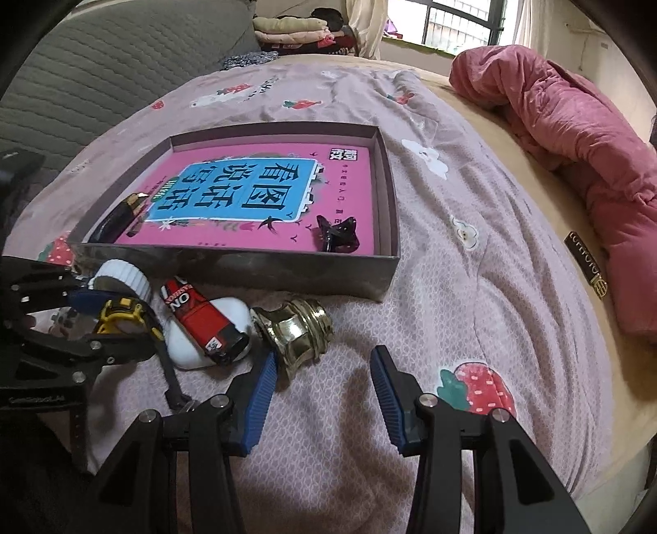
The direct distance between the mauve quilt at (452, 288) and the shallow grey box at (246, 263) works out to 13.7 centimetres.
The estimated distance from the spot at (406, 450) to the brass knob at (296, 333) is 7.5 centimetres.
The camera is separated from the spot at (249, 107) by 37.9 centimetres.
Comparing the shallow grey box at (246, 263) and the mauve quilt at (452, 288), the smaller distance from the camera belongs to the shallow grey box.
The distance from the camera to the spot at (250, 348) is 14.0 centimetres.
